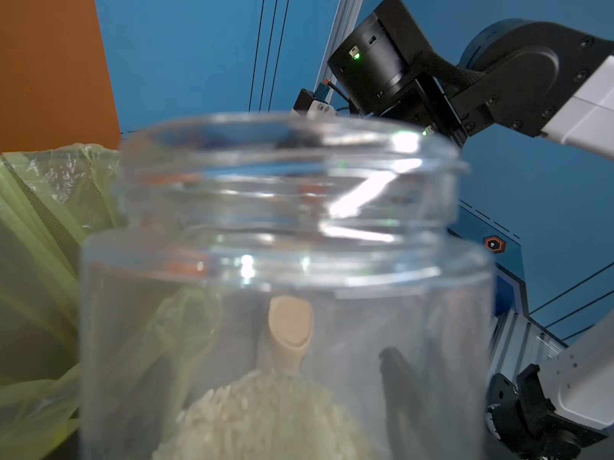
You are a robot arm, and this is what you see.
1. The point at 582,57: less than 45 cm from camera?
yes
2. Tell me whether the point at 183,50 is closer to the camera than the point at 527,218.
yes
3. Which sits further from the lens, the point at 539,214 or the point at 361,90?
point at 539,214
